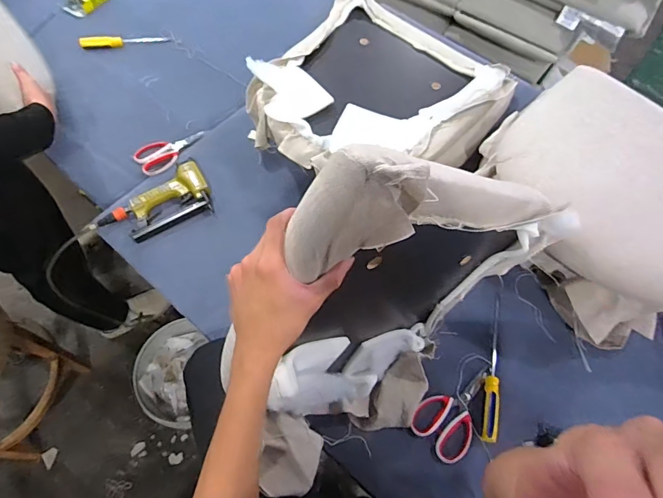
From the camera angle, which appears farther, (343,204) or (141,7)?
(141,7)

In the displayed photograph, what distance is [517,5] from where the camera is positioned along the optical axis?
1.466 metres

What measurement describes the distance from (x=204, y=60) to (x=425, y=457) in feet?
3.654

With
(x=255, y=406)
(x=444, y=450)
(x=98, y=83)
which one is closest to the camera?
(x=255, y=406)

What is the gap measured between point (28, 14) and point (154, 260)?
3.109ft

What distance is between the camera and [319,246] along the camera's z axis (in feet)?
1.270

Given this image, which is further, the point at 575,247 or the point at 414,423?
the point at 414,423

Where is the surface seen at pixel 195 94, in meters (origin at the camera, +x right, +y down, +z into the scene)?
(-0.361, -0.412, 1.122)

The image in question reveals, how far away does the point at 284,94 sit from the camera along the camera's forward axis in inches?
35.94

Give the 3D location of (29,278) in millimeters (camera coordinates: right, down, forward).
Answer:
(-794, 78, 1108)

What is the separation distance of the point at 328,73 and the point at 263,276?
0.718 metres

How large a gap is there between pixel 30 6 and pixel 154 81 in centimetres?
52.5

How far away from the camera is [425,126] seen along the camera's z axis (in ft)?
2.975

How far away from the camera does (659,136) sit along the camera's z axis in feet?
2.561

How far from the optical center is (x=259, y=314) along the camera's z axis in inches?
15.82

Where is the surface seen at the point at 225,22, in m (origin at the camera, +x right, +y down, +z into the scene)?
(-0.311, -0.663, 1.233)

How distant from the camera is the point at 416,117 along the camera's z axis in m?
0.906

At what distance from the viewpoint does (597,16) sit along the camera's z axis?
4.488 ft

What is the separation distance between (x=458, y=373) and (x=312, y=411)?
28.4cm

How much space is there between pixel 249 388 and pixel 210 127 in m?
0.829

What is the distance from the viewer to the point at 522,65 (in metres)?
1.590

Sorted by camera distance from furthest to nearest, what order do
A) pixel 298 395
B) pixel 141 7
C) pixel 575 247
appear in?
pixel 141 7
pixel 575 247
pixel 298 395

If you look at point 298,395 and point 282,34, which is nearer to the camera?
point 298,395
